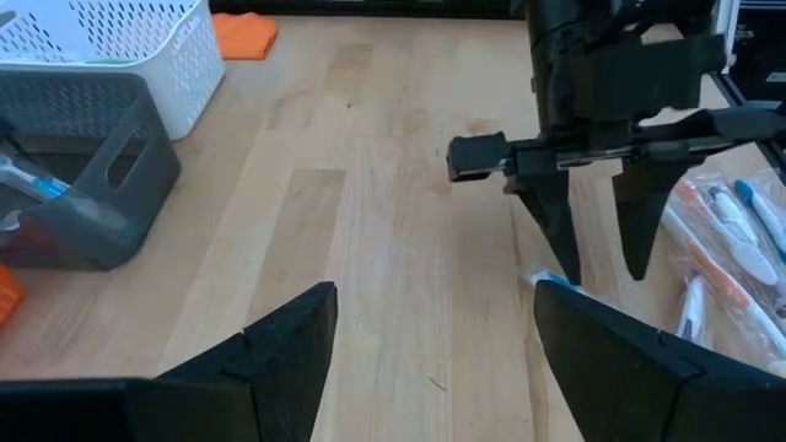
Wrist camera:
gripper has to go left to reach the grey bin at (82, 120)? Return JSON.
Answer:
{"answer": true}
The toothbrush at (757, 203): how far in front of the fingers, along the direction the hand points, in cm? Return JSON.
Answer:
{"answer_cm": 20.0}
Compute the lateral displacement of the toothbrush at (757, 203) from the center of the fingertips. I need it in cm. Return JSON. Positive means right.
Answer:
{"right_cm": 27.2}
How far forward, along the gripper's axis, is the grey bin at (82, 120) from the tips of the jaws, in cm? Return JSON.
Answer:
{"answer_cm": 26.6}
